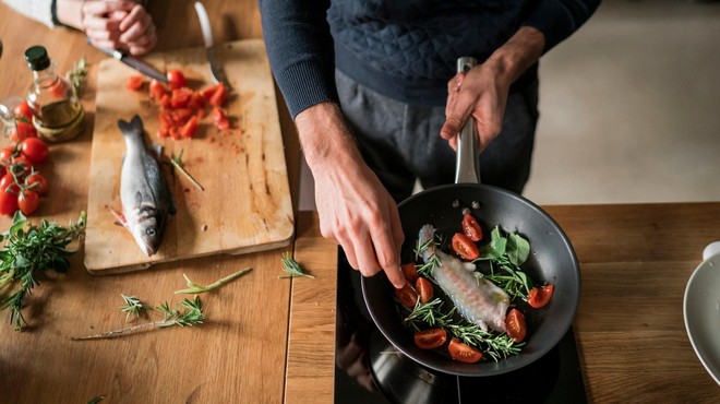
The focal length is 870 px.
Q1. For this image, determine the depth of the rosemary sprig at pixel (169, 320). Give it in feet. A rough figure will do.
A1. 4 ft.

Q2. Hey, which is nearer the camera, the chef knife at pixel (136, 64) or the frying pan?
A2. The frying pan.

Q3. What is the depth value of the small glass bottle at pixel (52, 99)? Give it in feet. A rough figure will do.
A3. 4 ft.

Q4. Report the depth difference of the spot at pixel (14, 13) with respect to the spot at pixel (199, 210). Give it in feet. A rough figure will do.
A4. 1 ft.

Q5. How far into the scene is the spot at pixel (69, 134), counting from the camera? Give it in feet. A rough figure will do.
A5. 4 ft.

